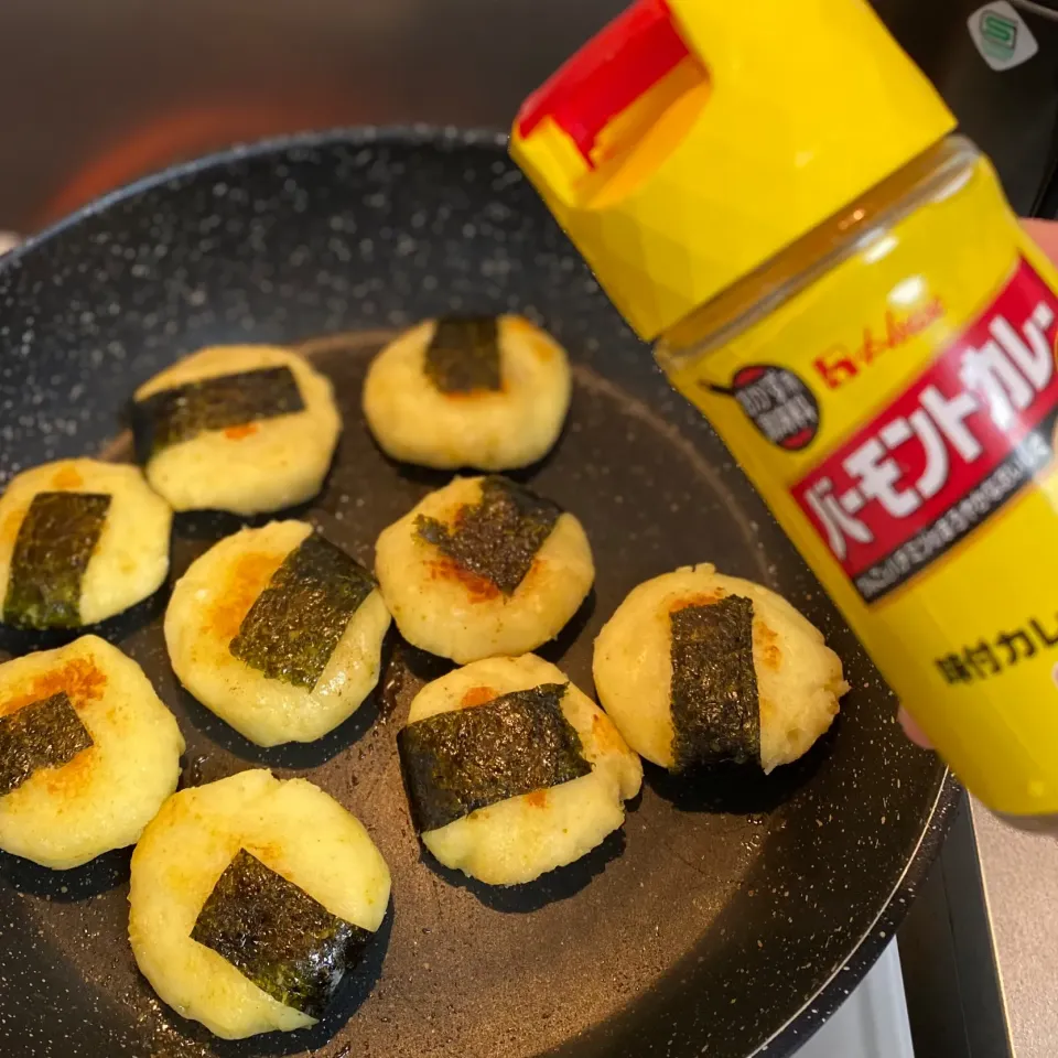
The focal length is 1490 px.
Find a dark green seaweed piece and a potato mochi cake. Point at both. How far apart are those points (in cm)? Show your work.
Dark green seaweed piece: pixel (487, 754), depth: about 32.2 cm
Potato mochi cake: pixel (252, 903), depth: about 30.7 cm
Gap across the image: about 5.6 cm
Depth gap = 32.2 - 30.7 = 1.5 cm
Distance = sqrt(gap across the image^2 + depth gap^2) = sqrt(5.6^2 + 1.5^2) = 5.8 cm
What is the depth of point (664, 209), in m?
0.234
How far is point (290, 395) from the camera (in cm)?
37.5
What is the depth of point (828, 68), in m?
0.231
